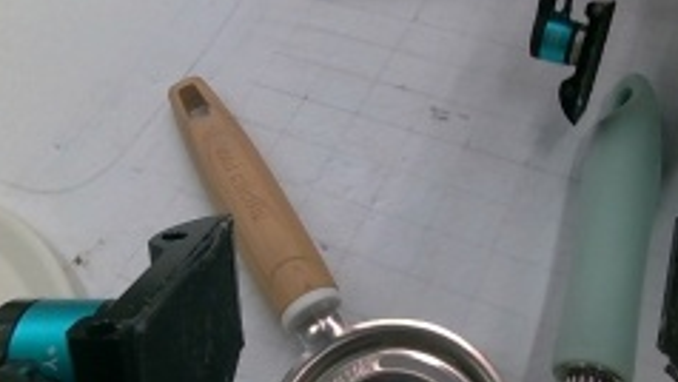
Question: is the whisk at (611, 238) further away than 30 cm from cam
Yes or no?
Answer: No

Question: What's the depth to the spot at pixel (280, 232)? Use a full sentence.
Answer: In camera coordinates, the spot at pixel (280, 232) has a depth of 20.4 cm.

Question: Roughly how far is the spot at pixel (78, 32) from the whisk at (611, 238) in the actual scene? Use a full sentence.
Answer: The estimated distance from the whisk at (611, 238) to the spot at pixel (78, 32) is 25.4 cm.

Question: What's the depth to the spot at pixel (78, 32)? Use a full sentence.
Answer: The spot at pixel (78, 32) is at a depth of 30.5 cm.

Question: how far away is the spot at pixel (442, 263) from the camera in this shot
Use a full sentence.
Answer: The spot at pixel (442, 263) has a depth from the camera of 21.1 cm.

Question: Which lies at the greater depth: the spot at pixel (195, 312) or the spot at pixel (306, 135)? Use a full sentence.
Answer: When the spot at pixel (195, 312) and the spot at pixel (306, 135) are compared by camera distance, the farther is the spot at pixel (306, 135).

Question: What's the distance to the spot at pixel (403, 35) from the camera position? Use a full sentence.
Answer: The range from the camera to the spot at pixel (403, 35) is 27.6 cm.

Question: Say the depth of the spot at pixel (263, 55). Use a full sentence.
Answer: The spot at pixel (263, 55) is at a depth of 28.0 cm.

